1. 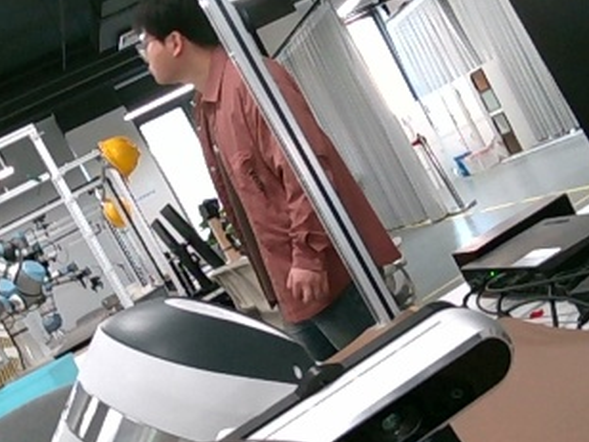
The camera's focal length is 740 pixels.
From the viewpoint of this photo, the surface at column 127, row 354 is 29.5 centimeters away.
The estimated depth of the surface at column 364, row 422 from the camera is 20.2 centimeters.
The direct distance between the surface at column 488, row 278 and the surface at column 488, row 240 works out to 16.1 centimeters.
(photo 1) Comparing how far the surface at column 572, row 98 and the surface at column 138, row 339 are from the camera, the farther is the surface at column 572, row 98.
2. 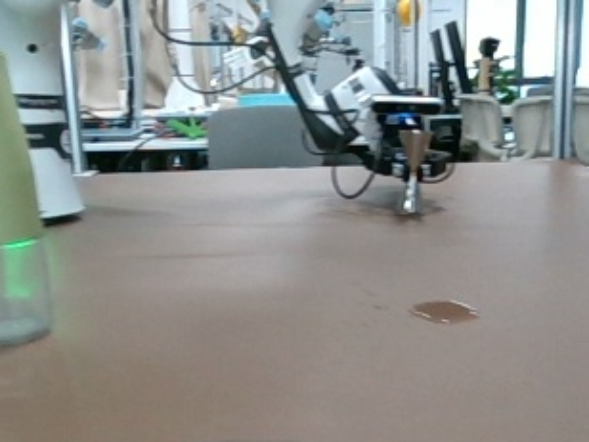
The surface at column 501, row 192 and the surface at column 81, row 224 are 72.1 centimeters apart.
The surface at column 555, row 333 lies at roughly 58.8 centimeters from the camera.
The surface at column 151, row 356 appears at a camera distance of 57.0 centimeters.
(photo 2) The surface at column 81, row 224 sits 113.7 centimeters from the camera.
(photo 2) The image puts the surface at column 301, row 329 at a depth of 62.1 centimeters.
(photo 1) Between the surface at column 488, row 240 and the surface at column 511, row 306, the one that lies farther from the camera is the surface at column 488, row 240.
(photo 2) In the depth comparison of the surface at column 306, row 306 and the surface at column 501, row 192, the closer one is the surface at column 306, row 306.
